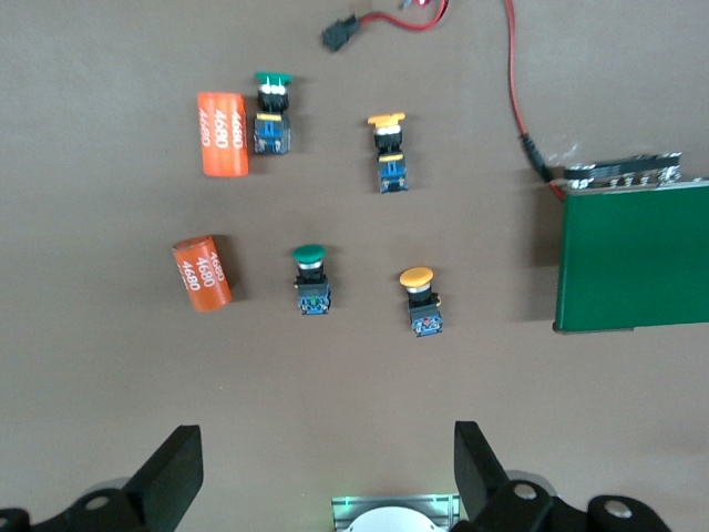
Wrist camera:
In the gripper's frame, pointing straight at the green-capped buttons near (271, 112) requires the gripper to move up.
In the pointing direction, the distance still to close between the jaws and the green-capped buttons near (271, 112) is 28.6 centimeters.
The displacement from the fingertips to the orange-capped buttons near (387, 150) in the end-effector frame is 4.0 centimeters to the right, 16.1 centimeters up and 29.0 centimeters forward.
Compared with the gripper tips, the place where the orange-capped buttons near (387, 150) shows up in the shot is higher.
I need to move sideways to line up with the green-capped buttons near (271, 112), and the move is 7.7 centimeters to the left.
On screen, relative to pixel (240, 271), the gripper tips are lower.
